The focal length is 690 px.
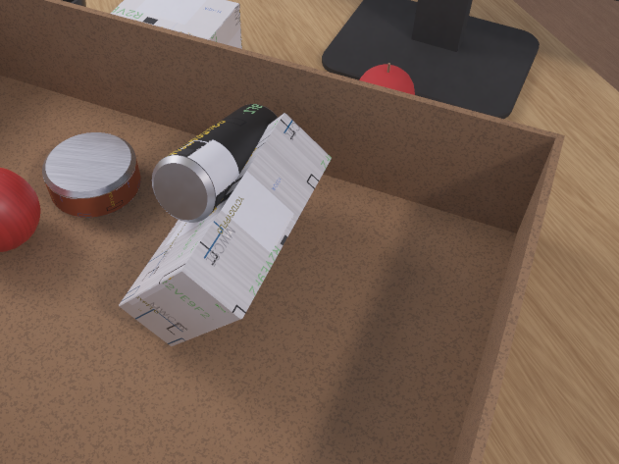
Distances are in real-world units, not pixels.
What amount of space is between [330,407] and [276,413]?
4.1 centimetres

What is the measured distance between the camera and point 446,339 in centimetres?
56.0

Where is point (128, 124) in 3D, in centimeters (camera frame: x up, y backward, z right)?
(11.2, -71.4, -18.9)

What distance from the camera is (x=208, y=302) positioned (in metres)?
0.471

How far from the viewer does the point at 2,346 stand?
0.544 metres

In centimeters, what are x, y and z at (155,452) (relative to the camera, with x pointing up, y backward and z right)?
(-15.8, -49.3, -11.1)

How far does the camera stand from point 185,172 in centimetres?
48.8

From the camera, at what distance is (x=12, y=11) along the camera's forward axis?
2.222 ft

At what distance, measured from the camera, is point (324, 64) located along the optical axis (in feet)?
2.559

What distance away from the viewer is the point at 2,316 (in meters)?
0.562

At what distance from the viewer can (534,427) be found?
20.37 inches

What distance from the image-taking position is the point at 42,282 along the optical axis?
0.585m

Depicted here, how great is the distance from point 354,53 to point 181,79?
0.226 metres

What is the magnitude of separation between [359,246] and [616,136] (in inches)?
12.38

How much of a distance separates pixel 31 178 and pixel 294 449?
1.215 ft

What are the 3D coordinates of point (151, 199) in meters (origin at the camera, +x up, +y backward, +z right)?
(0.031, -0.648, -0.149)

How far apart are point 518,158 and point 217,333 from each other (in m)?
0.285
